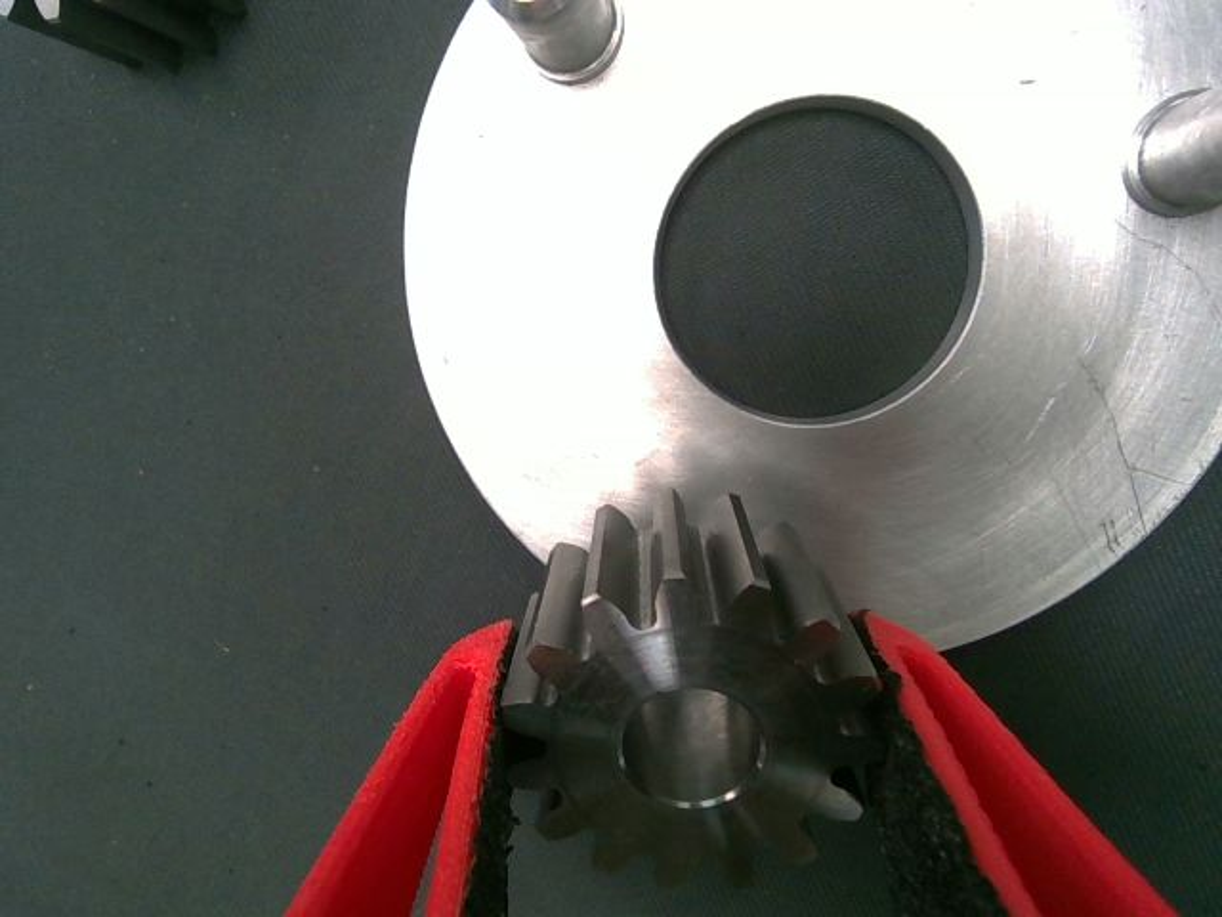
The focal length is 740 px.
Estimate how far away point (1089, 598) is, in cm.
12.6
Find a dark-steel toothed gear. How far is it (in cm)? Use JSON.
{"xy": [690, 682], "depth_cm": 7.8}
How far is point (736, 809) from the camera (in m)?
0.081
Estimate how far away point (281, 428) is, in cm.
14.0
